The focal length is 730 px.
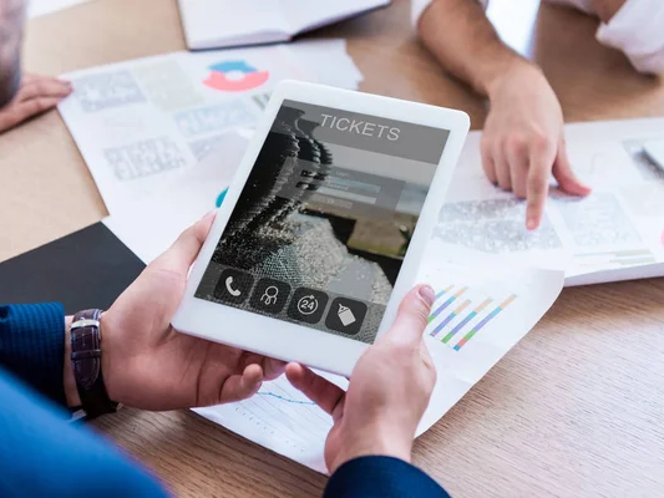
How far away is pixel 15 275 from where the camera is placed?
0.65 m

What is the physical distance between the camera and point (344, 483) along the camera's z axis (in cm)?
44

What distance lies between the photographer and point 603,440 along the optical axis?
1.73 feet

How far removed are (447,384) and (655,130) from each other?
1.40ft

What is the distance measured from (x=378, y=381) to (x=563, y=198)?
342mm

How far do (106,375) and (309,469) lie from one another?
0.57 ft

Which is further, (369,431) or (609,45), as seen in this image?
(609,45)

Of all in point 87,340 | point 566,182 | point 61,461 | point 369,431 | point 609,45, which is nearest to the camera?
point 61,461

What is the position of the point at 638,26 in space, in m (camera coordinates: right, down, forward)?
(0.36, -0.26, 0.85)

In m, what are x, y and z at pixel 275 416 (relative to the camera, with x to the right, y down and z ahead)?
(-0.04, 0.13, 0.55)

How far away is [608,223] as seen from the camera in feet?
2.25

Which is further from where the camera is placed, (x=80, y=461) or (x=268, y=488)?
(x=268, y=488)

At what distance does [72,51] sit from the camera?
0.92 m

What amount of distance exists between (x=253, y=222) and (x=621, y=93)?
516 millimetres

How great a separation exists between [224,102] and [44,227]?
25 cm

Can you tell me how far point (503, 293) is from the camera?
0.61 m

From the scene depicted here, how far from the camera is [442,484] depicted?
50 centimetres

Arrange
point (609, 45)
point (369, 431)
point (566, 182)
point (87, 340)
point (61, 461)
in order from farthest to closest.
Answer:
point (609, 45) → point (566, 182) → point (87, 340) → point (369, 431) → point (61, 461)

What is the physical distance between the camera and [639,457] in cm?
52

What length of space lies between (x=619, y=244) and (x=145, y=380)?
430mm

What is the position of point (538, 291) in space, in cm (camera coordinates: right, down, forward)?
(17, 4, 61)

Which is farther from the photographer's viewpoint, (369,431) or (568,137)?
(568,137)

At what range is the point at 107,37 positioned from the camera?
94 centimetres
